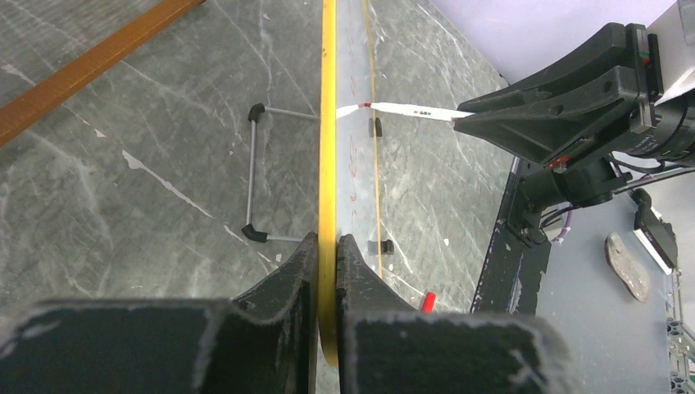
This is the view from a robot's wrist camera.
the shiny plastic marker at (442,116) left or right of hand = right
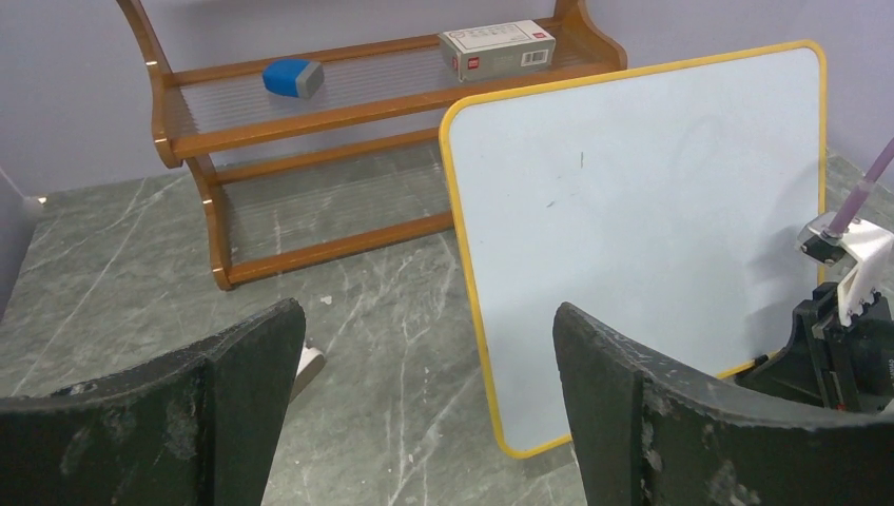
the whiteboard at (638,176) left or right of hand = right
